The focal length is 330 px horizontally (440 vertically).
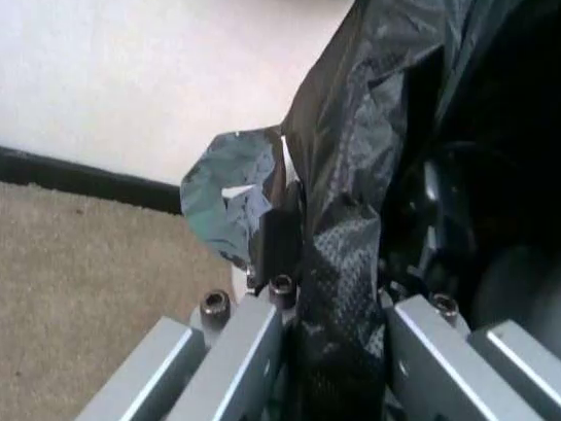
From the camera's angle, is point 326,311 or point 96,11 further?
point 96,11

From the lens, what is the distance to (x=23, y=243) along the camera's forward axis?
48.8 centimetres

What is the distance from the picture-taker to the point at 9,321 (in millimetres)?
433

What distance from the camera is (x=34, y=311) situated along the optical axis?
0.452m

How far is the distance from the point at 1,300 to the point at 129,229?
192 millimetres

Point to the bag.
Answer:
(412, 77)

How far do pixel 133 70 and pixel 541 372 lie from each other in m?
0.515

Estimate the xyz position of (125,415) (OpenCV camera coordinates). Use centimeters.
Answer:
(-2.9, 2.9, 6.2)

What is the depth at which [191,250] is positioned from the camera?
62.5 centimetres

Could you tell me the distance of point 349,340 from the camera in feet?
0.281

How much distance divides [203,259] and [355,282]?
570mm

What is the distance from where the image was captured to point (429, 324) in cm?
8.1

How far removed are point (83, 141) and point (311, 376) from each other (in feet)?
1.797

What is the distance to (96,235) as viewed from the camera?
21.61 inches

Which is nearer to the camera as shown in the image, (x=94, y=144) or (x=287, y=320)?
(x=287, y=320)

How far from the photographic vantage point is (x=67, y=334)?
0.459 metres

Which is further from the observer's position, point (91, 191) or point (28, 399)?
point (91, 191)

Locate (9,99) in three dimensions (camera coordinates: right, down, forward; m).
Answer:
(-0.383, -0.118, 0.455)
